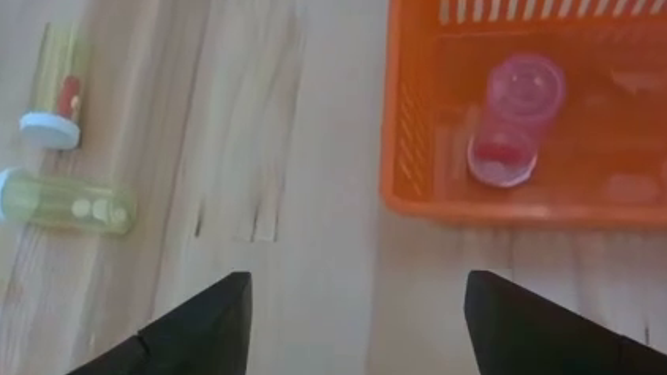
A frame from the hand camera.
Of the two, the spot at pixel 160,350 and the spot at pixel 299,242, the farther is the spot at pixel 299,242.
Looking through the camera, the spot at pixel 218,78 is about 10.0in away.
Looking through the camera, the spot at pixel 527,10 is about 8.7in away.
Measured from the camera, the spot at pixel 269,103 is 9.6in away.
The spot at pixel 527,10 and the spot at pixel 218,78 sit about 5.7in from each other.
